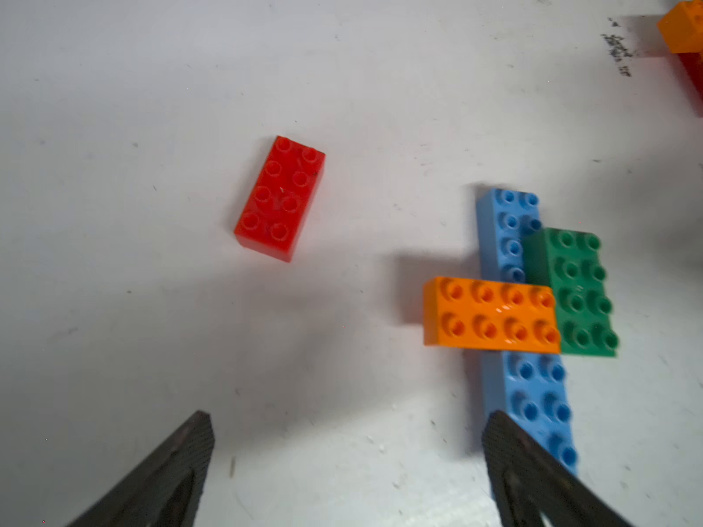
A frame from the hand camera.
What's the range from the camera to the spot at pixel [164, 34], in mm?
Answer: 204 mm
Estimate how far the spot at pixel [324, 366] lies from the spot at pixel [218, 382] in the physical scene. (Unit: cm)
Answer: 5.5 cm
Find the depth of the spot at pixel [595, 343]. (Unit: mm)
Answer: 153 mm
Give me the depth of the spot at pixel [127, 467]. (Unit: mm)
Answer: 140 mm
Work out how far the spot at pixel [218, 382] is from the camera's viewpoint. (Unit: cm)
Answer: 15.5 cm
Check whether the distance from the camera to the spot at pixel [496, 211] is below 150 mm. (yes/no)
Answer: No
